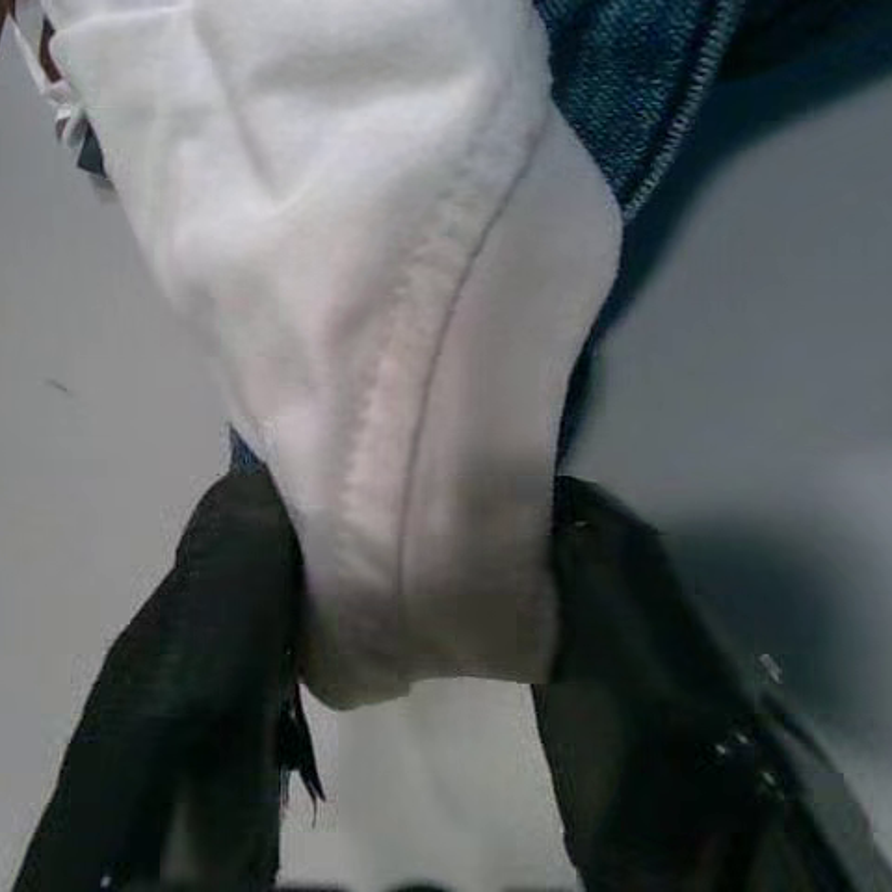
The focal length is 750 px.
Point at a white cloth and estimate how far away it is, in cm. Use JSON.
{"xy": [365, 199], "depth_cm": 6.9}
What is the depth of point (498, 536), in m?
0.074
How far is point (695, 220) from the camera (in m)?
0.109
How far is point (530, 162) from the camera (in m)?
0.069
